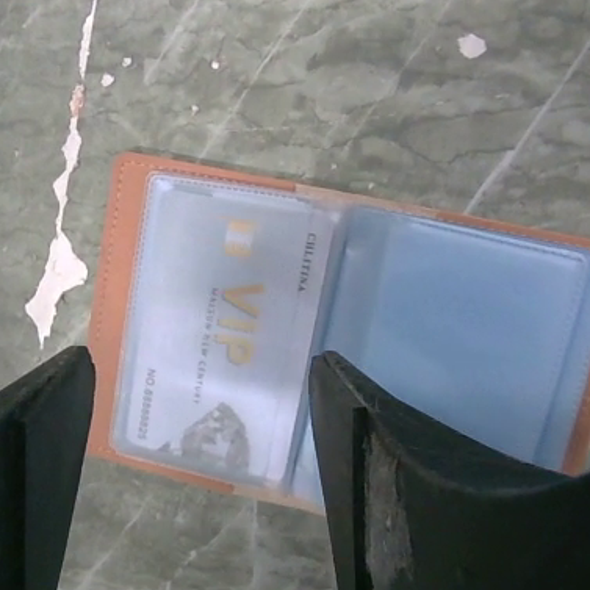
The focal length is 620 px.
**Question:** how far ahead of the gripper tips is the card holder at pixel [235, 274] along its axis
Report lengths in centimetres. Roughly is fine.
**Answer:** 4

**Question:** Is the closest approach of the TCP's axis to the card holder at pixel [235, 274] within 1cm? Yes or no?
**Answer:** no

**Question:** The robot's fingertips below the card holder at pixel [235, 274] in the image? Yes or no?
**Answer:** yes

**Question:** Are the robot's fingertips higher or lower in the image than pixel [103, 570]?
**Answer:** higher

